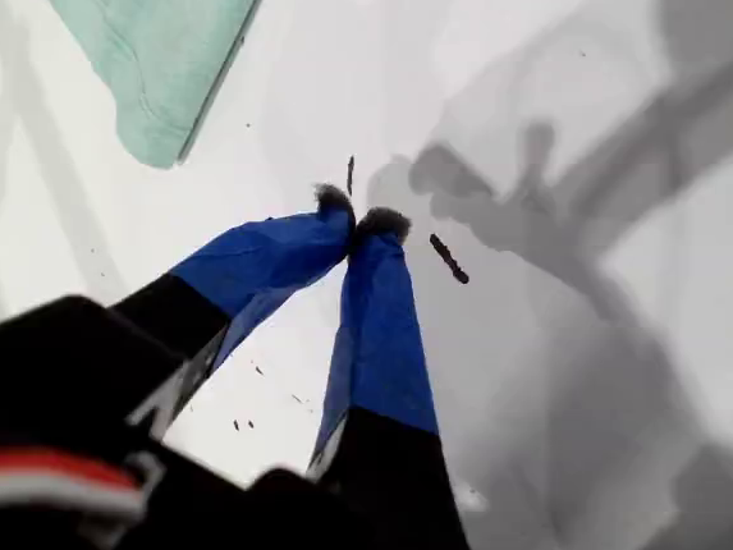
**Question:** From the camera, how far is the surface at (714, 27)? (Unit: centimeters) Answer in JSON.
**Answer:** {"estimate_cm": 12.3}

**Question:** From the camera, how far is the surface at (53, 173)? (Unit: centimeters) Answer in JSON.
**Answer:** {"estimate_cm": 33.6}

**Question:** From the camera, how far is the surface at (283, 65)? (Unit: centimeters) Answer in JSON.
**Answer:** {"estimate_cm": 20.0}

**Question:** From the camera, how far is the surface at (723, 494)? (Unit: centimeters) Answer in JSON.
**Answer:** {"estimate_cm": 13.7}

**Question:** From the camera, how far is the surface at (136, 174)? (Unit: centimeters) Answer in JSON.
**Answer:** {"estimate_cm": 27.8}

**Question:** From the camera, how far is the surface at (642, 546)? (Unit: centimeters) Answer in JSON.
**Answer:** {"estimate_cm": 15.1}

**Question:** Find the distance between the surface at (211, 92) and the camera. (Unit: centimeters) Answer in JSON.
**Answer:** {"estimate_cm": 22.4}

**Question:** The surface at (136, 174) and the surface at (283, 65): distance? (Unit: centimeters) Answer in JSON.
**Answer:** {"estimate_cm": 11.1}

